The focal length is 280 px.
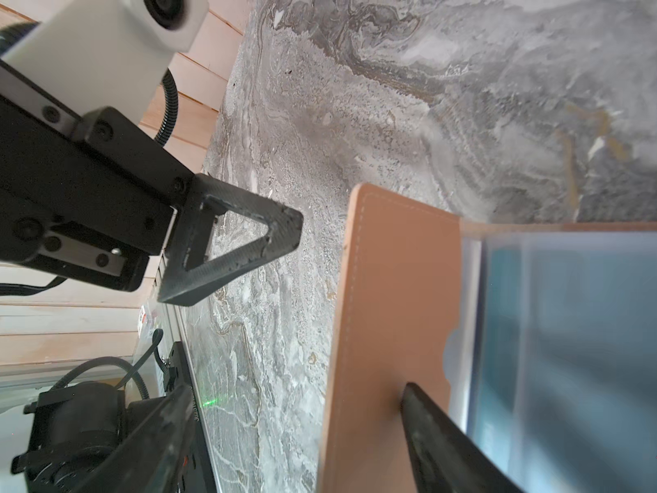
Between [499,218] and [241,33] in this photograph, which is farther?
[241,33]

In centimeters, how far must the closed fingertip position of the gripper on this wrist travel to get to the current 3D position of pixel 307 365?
10.9

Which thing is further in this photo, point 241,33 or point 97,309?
point 97,309

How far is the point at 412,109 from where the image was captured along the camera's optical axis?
0.167 meters

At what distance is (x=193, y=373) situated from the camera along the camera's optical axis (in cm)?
34.2

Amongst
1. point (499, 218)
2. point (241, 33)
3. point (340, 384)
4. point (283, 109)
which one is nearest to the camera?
point (340, 384)

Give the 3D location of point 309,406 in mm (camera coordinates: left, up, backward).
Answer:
(15, -104, -193)

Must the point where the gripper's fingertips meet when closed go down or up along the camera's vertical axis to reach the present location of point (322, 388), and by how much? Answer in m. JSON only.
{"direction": "down", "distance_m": 0.039}

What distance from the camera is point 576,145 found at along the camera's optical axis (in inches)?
4.53

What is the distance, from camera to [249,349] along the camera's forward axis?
0.255 metres

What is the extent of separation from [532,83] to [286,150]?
0.589 feet

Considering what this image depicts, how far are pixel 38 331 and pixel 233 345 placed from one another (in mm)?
487

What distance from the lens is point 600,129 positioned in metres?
0.111

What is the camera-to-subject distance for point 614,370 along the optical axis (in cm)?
10.2

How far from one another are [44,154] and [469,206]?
0.559 ft

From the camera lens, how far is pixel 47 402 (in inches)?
8.82

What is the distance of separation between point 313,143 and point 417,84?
0.295 ft

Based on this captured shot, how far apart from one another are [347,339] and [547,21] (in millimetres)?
150

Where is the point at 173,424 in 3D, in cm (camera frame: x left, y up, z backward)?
(4.6, -4.9, -7.6)

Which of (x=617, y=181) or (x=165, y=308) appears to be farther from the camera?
(x=165, y=308)

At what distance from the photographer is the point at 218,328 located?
30.5 cm

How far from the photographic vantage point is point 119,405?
26.9 centimetres

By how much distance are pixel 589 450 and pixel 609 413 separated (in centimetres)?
1.3

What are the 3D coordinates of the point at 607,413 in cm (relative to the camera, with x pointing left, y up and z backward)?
(-9.0, -5.1, -10.1)

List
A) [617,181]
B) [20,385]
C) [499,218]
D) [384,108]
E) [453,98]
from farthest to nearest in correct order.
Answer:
[20,385], [384,108], [453,98], [499,218], [617,181]

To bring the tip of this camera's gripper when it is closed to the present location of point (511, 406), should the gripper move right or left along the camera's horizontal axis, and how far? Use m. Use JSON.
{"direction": "right", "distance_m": 0.082}

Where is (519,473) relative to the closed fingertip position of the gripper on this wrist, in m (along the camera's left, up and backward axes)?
(-0.081, -0.030, -0.019)
